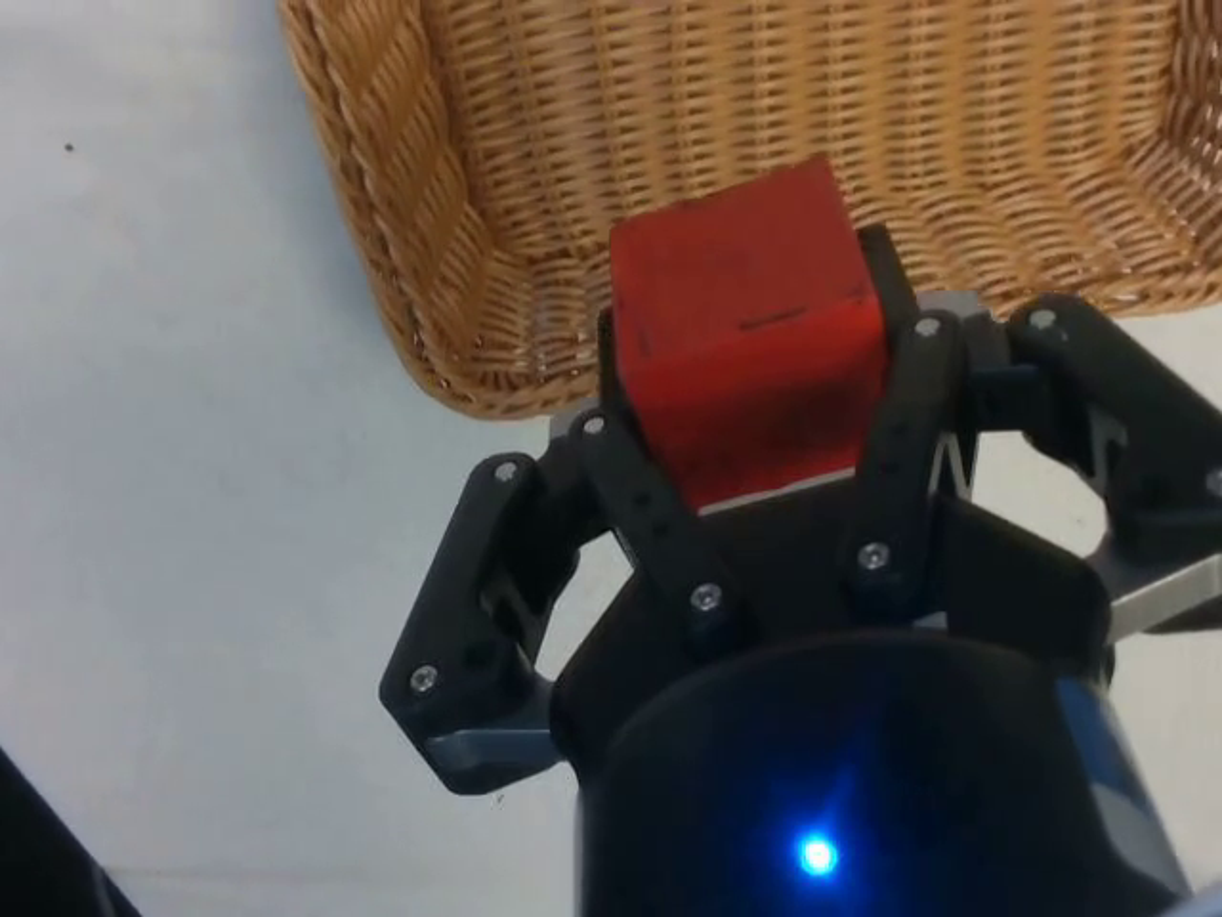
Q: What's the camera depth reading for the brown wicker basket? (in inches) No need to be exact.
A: 15 inches or so.
